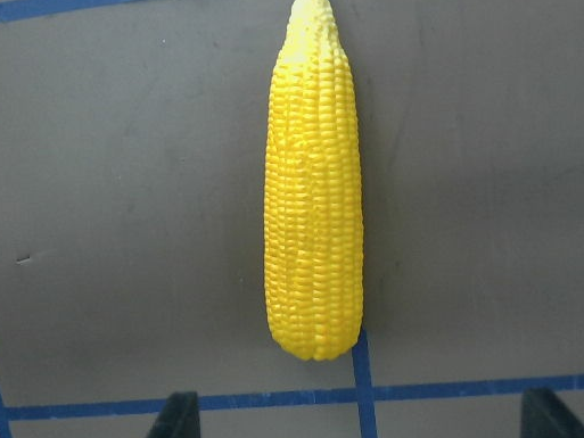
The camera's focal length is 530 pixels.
Input: From the viewpoint of this shot, is the point at (359, 131) under 38 cm away?
Output: yes
Input: What is the depth separation between the point at (558, 10) and the point at (16, 261), the farther of the two?
Output: 7.3 cm
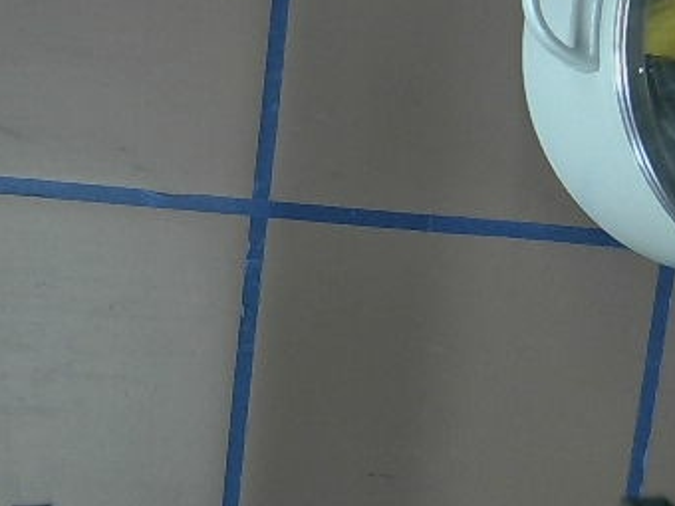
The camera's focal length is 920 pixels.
Input: From the viewpoint of this shot, is the point at (481, 272) under 130 cm away?
Output: yes
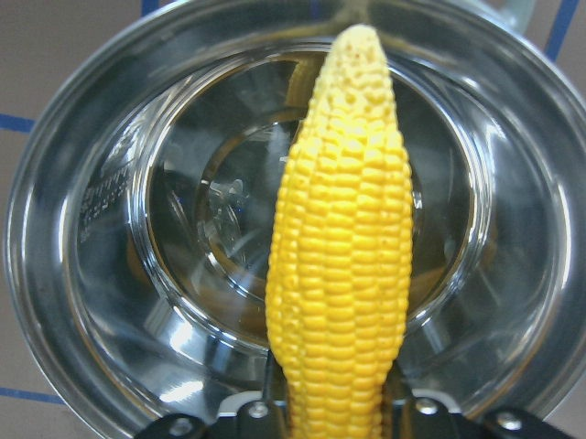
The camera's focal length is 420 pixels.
Input: From the viewpoint of this shot, is the point at (181, 294) under 60 cm away?
Output: yes
